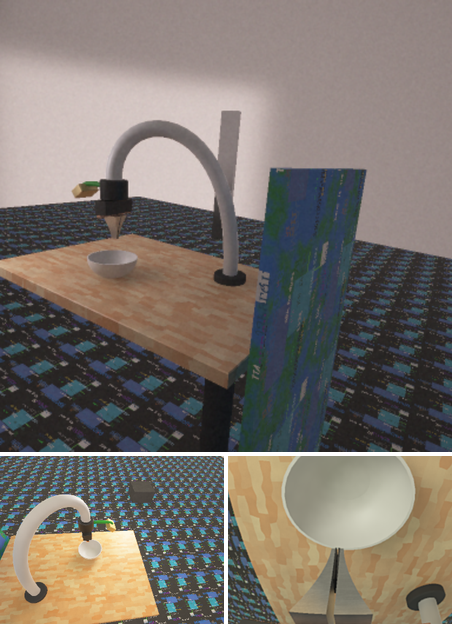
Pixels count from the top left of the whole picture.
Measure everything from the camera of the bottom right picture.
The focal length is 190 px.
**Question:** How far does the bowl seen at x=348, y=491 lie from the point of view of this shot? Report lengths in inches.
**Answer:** It's about 8.6 in away.

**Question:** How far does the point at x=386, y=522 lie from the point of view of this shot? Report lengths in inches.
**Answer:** It's about 8.3 in away.

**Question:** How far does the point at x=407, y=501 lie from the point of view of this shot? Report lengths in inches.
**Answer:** It's about 7.1 in away.

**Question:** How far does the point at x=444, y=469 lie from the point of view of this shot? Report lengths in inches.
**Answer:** It's about 7.6 in away.

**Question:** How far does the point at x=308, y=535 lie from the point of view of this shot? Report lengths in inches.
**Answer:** It's about 8.2 in away.

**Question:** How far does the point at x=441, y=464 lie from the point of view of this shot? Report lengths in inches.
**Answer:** It's about 7.4 in away.

